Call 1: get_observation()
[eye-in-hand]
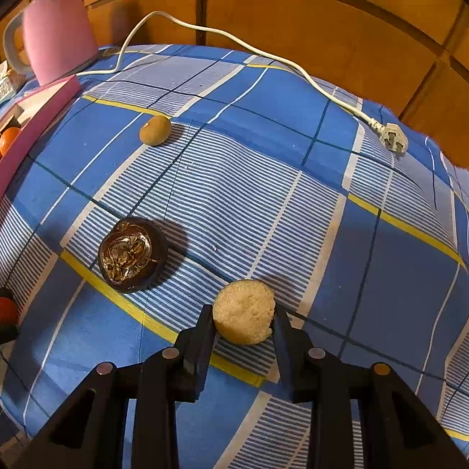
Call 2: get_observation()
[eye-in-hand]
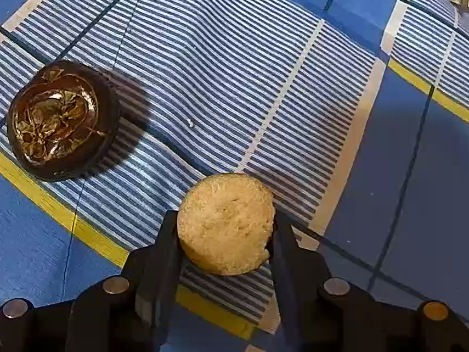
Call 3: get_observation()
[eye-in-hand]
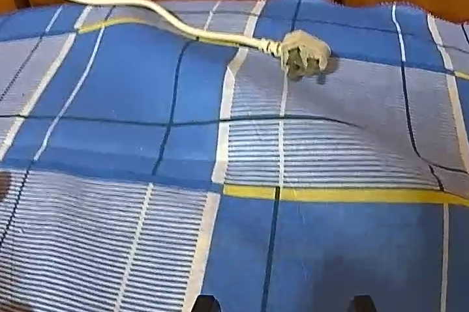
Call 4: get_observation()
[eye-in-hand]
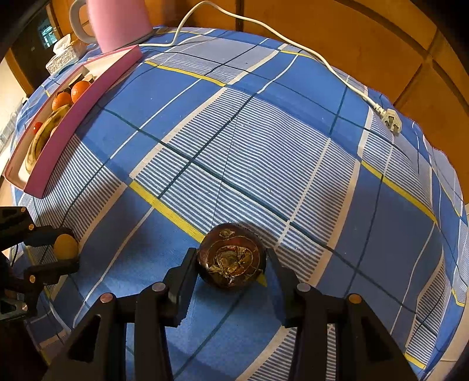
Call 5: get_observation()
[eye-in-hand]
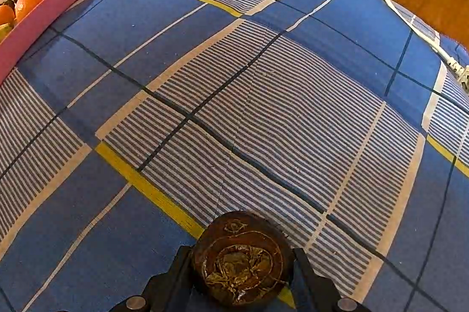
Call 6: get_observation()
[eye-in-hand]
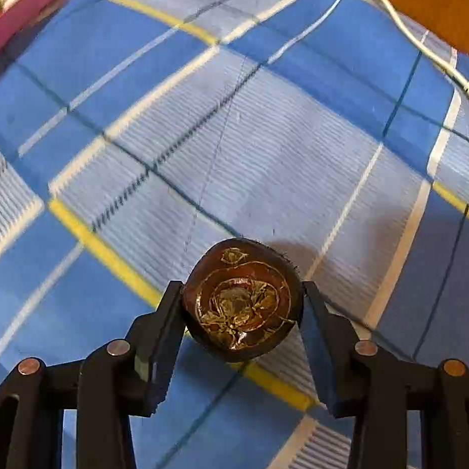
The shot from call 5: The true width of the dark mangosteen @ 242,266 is 4 cm.
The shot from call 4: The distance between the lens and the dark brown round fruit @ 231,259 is 10 cm.
